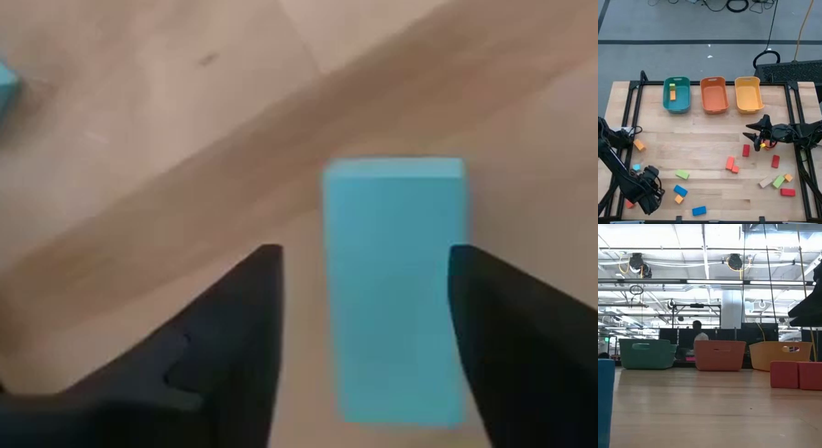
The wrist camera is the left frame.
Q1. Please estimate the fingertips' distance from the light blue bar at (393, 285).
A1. ~20 mm

